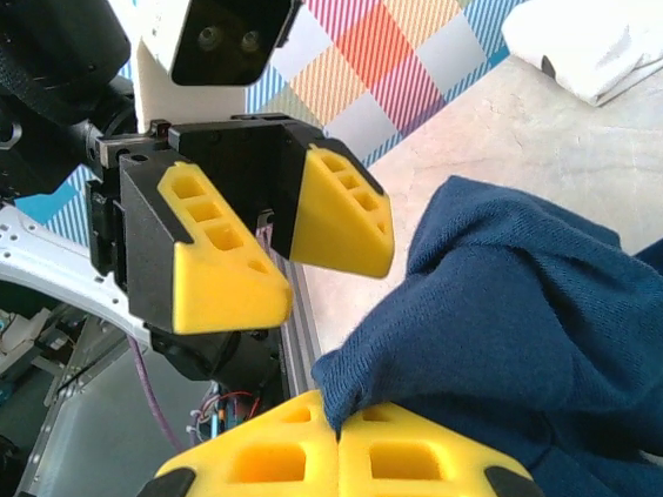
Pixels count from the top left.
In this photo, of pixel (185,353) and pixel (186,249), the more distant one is pixel (185,353).
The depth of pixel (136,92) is 0.184m.
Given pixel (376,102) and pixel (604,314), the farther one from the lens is pixel (376,102).
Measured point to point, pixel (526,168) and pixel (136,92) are 0.407m apart.
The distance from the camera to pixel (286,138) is 0.209m.
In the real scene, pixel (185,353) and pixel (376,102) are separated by 0.472m, point to point.
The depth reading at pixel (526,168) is 0.478m.
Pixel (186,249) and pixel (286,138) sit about 0.093m from each other.
